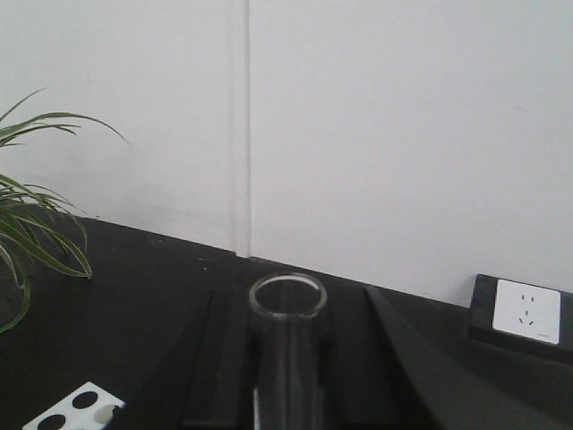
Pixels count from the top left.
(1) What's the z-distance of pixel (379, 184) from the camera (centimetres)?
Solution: About 75.0 cm
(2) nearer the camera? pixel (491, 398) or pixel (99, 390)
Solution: Pixel (491, 398)
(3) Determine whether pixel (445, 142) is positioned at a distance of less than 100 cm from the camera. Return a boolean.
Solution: True
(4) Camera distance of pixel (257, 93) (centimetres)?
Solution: About 78.8 cm
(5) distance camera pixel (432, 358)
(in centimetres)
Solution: About 8.2 cm
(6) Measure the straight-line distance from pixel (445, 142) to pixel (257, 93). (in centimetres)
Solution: About 33.0 cm
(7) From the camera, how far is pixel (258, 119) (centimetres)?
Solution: About 80.3 cm
